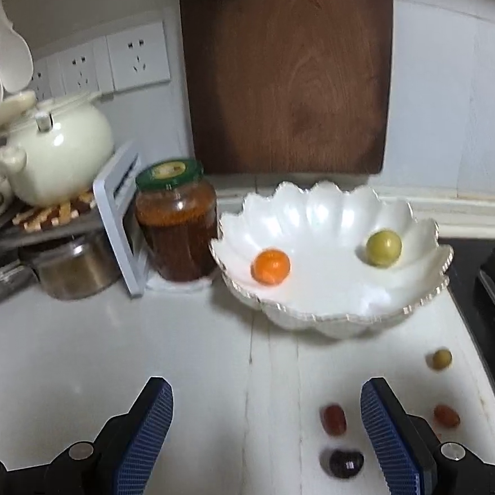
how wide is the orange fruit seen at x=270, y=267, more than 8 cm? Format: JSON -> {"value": false}
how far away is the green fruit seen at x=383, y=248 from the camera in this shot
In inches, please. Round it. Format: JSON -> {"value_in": 16}
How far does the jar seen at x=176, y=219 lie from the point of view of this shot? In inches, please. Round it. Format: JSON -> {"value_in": 15}
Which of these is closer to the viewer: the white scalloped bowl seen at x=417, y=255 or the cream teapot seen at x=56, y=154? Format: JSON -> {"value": "cream teapot"}
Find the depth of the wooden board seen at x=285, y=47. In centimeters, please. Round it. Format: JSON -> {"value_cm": 35}
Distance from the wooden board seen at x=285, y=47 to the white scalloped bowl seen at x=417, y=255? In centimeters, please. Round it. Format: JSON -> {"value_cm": 32}
